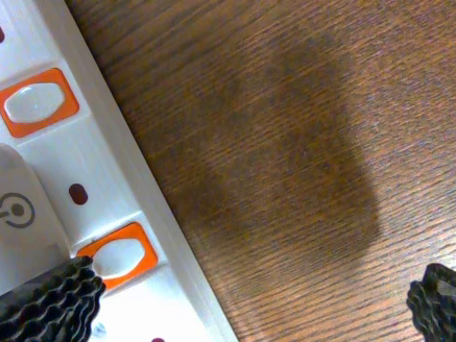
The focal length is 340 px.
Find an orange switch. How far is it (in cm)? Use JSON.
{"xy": [122, 253], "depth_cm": 10.7}
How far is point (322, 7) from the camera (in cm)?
11.2
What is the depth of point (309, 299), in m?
0.124
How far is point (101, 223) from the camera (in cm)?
10.6
